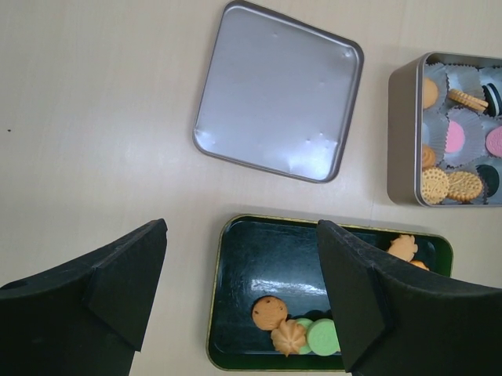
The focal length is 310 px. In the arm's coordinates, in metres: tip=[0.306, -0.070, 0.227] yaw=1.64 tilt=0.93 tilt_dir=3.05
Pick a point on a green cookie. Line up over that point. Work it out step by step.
Green cookie: pixel (321, 333)
Going straight down, the gripper lands at: (210, 211)
Offset right in the image ~ 0.132 m
Offset up in the image ~ -0.149 m
Image right, in the arm's axes = (cos(yaw), sin(yaw)) = (cos(1.64), sin(1.64)) = (-0.069, 0.998)
Image up, in the arm's axes = (-sin(yaw), cos(yaw)) = (-0.998, -0.069)
Move = offset right * image right + offset up * image up = 0.132 * (-0.069, 0.998) + (-0.149) * (-0.998, -0.069) = (0.140, 0.142) m
Goal = tip + move = (0.306, -0.070) + (0.140, 0.142) = (0.446, 0.072) m
Distance to move = sqrt(0.140**2 + 0.142**2) = 0.199 m
Lined up before moving (within 0.02 m)? 0.199 >= 0.02, so no
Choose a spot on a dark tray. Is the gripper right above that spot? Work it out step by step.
Dark tray: pixel (267, 254)
Going straight down, the gripper lands at: (210, 211)
Offset right in the image ~ 0.069 m
Offset up in the image ~ -0.054 m
Image right, in the arm's axes = (cos(yaw), sin(yaw)) = (cos(1.64), sin(1.64)) = (-0.069, 0.998)
Image up, in the arm's axes = (-sin(yaw), cos(yaw)) = (-0.998, -0.069)
Move = offset right * image right + offset up * image up = 0.069 * (-0.069, 0.998) + (-0.054) * (-0.998, -0.069) = (0.049, 0.073) m
Goal = tip + move = (0.306, -0.070) + (0.049, 0.073) = (0.355, 0.003) m
Distance to move = sqrt(0.049**2 + 0.073**2) = 0.088 m
Lined up (within 0.02 m)? 0.088 >= 0.02, so no
